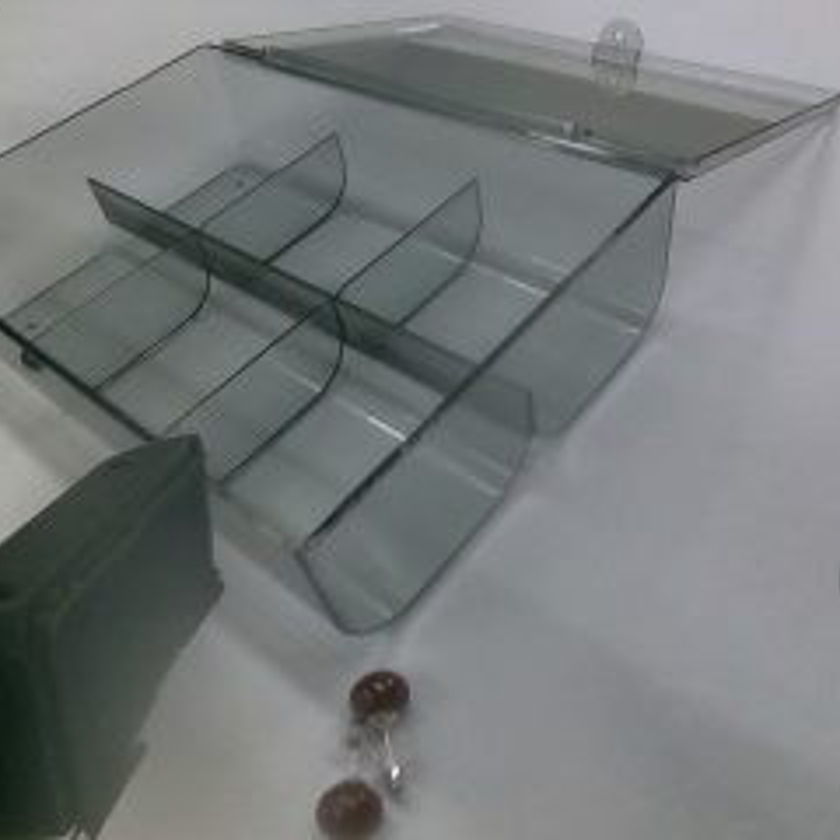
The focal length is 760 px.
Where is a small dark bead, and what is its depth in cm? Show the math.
Location: (355, 796)
Edges: (316, 810), (379, 810)
Size in pixels = 379 − 316 = 63 px
True size ≈ 1.1 cm
Distance = focal length × true size ÷ size in pixels = 760 × 1.1 ÷ 63 = 13.3 cm
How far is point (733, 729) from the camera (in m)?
0.14
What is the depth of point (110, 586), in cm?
6.9
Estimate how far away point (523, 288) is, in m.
0.22
